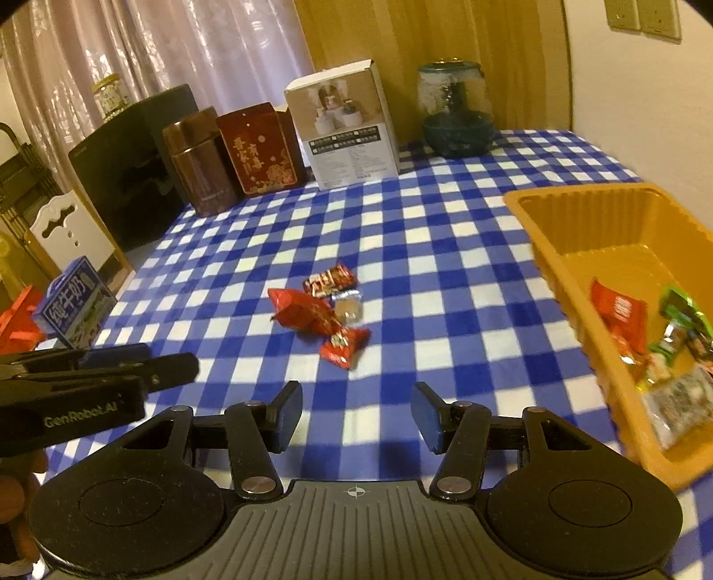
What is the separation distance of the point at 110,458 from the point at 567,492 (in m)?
0.096

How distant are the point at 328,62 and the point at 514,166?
0.370m

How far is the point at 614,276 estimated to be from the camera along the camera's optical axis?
25.3 cm

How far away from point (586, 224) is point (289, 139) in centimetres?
46.5

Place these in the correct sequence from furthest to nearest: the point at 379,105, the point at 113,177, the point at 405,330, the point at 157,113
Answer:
1. the point at 113,177
2. the point at 157,113
3. the point at 379,105
4. the point at 405,330

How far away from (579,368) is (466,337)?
0.318 ft

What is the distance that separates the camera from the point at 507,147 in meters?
0.501

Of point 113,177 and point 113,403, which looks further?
point 113,177

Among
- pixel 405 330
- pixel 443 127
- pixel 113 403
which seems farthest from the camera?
pixel 443 127

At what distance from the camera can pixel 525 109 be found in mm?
518

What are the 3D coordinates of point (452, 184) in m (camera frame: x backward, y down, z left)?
(-0.439, -0.177, -0.140)

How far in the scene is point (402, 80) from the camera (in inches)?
19.63

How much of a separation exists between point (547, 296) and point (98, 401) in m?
0.321

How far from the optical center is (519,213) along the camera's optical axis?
0.248 m

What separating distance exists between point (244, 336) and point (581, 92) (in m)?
0.730

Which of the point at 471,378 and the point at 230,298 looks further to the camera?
the point at 230,298

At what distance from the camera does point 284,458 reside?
221mm

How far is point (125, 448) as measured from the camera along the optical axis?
5.9cm

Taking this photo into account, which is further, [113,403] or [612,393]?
[612,393]

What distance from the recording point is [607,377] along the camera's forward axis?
0.168m

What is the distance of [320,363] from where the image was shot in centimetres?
27.8

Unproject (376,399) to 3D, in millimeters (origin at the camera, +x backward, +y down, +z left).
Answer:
(-240, 66, -16)

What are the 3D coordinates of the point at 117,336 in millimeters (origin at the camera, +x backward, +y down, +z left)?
(-374, 37, 327)
